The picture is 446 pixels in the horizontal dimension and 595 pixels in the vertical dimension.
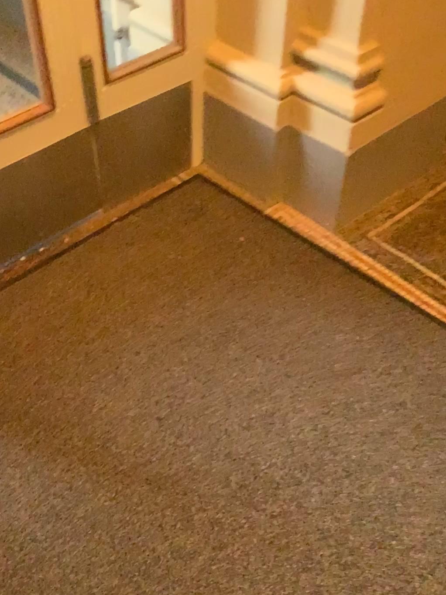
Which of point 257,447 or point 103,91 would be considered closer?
point 257,447

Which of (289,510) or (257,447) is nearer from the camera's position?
(289,510)

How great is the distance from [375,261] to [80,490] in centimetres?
108

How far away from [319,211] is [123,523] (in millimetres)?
1103

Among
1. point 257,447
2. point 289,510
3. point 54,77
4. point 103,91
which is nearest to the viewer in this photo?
point 289,510

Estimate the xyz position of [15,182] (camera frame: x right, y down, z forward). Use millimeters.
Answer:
(-566, -313, 1862)

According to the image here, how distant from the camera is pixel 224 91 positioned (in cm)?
208

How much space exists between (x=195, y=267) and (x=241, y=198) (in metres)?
0.37

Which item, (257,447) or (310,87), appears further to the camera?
(310,87)

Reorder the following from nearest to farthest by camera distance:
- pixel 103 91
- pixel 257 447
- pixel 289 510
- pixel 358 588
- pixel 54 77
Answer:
pixel 358 588 → pixel 289 510 → pixel 257 447 → pixel 54 77 → pixel 103 91

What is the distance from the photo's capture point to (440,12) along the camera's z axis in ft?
6.40

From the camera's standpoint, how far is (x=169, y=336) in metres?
1.83

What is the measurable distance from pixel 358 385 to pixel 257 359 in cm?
26

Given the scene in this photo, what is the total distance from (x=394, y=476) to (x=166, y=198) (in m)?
1.15

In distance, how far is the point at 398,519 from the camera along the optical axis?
149cm

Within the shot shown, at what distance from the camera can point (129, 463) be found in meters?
1.56

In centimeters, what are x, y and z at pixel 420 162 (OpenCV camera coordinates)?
(68, -46, 240)

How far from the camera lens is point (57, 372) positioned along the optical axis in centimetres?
174

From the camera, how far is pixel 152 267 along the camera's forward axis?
2.02 metres

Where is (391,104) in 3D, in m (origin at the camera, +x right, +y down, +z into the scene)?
(0.49, -0.56, 2.03)

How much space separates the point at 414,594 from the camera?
54.2 inches

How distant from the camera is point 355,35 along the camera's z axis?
1.79m

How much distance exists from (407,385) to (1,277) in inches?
45.1
